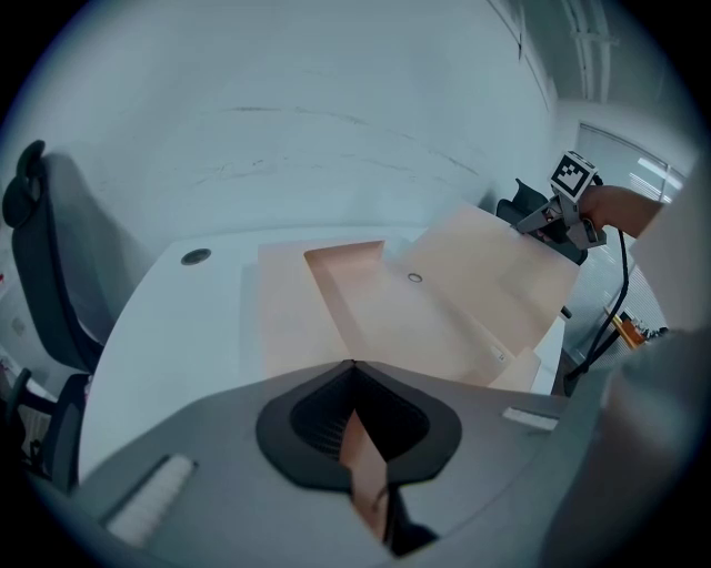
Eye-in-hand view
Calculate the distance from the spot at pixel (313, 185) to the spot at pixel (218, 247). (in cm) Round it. Approx. 29 cm.
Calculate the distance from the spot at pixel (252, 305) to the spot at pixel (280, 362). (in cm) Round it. Approx. 14 cm.
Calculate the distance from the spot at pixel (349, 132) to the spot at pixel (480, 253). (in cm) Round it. Approx. 44 cm.
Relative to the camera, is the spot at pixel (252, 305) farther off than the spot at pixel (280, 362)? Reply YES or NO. YES.
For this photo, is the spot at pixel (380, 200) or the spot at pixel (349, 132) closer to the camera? The spot at pixel (349, 132).
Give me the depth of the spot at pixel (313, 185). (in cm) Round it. Approx. 41 cm.
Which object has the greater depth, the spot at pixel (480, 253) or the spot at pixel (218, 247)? The spot at pixel (218, 247).
